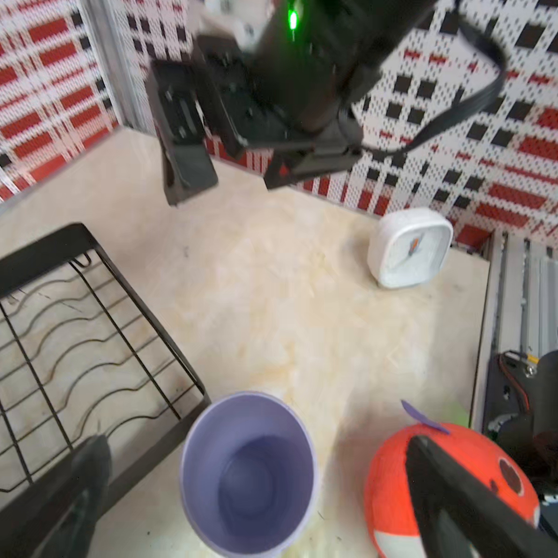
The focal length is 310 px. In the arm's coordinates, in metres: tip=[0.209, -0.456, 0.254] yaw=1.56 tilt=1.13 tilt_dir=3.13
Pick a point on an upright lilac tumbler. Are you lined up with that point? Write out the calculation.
Upright lilac tumbler: pixel (248, 478)
Going straight down, the gripper lands at: (254, 510)
Offset right in the image ≈ -0.005 m
Offset up in the image ≈ 0.023 m
Image right, in the arm's axes = (cos(yaw), sin(yaw)) = (cos(1.56), sin(1.56)) = (0.011, 1.000)
Image up, in the arm's axes = (-sin(yaw), cos(yaw)) = (-1.000, 0.011)
Move = offset right · image right + offset up · image up = -0.005 · (0.011, 1.000) + 0.023 · (-1.000, 0.011) = (-0.023, -0.005) m
Target = tip + move = (0.209, -0.456) + (-0.023, -0.005) = (0.186, -0.461) m
Length of the move = √((-0.023)² + (-0.005)²) = 0.024 m
Lined up (within 0.02 m)? 0.024 ≥ 0.02, so no
